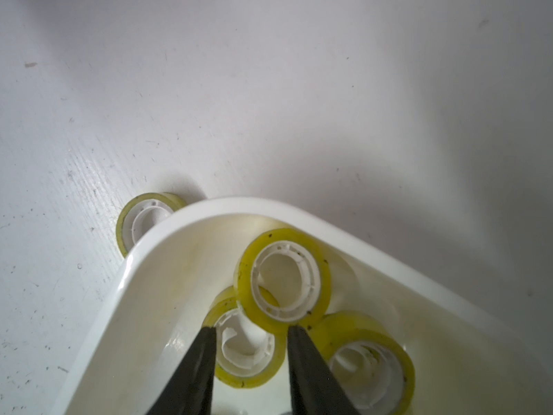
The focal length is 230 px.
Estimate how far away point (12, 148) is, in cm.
15.3
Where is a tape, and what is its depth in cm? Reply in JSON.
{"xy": [148, 209], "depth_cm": 13.8}
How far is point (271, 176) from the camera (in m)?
0.144
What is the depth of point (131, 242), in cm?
13.7
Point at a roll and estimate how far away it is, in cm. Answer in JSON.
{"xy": [252, 370], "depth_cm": 13.0}
